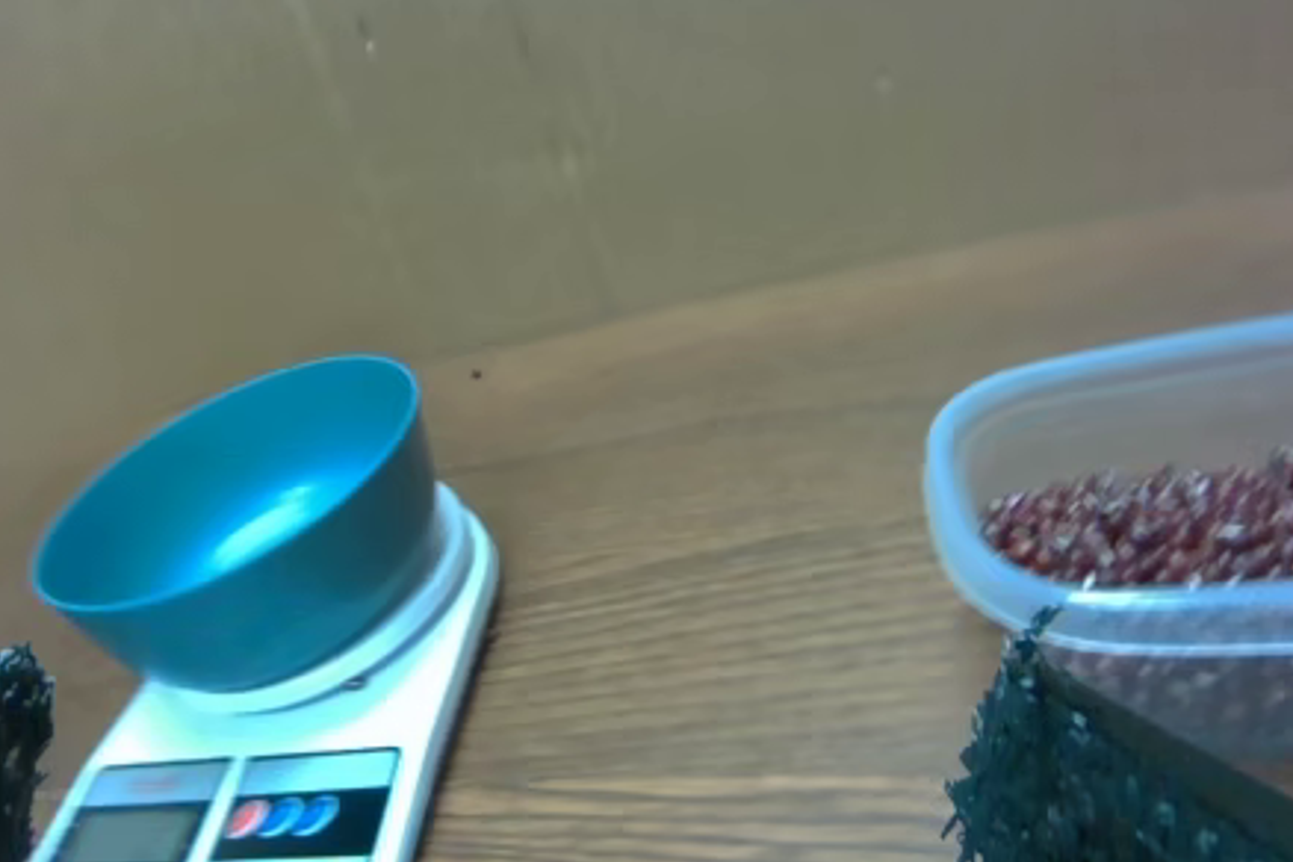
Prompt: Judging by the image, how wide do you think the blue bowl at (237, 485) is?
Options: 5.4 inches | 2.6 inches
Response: 5.4 inches

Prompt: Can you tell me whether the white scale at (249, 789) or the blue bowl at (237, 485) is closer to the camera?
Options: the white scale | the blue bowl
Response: the white scale

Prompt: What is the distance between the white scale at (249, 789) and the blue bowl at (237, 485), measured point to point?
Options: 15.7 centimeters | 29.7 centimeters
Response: 15.7 centimeters

